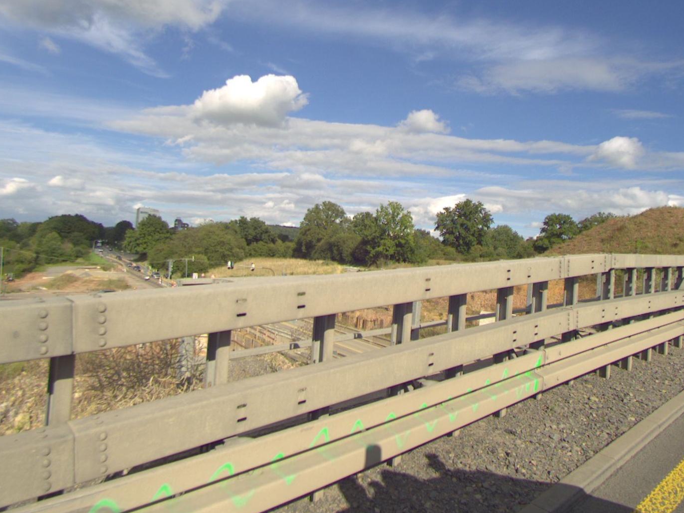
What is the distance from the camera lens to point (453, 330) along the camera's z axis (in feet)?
145

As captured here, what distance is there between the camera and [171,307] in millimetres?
64506

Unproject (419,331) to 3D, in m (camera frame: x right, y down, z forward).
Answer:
(7.13, 6.62, 45.69)

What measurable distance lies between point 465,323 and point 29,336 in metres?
42.0

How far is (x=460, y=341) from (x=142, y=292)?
55192mm

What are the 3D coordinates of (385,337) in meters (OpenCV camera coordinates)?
(4.07, 7.13, 46.03)

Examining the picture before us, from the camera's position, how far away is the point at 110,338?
47762mm

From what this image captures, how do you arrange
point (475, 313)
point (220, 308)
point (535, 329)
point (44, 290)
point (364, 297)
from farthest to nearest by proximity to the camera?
point (44, 290)
point (364, 297)
point (220, 308)
point (535, 329)
point (475, 313)

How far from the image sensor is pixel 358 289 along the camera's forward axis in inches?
3000

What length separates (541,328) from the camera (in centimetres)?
5218

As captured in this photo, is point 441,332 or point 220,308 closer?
point 441,332

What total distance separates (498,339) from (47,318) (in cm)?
4566

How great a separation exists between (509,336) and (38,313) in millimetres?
48056

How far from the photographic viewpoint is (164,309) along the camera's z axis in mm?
62430

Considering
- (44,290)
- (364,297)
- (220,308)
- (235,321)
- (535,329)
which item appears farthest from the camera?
(44,290)

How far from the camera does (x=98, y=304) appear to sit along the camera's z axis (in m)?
54.8

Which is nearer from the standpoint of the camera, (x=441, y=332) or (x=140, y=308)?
(x=441, y=332)

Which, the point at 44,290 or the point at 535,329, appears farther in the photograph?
the point at 44,290

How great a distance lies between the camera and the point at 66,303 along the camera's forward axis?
61.8 metres

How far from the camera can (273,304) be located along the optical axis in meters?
73.6

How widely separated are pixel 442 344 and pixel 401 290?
114ft

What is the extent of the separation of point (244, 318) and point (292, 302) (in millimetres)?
12704

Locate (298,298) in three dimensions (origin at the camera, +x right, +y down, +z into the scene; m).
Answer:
(-6.23, 5.73, 71.37)
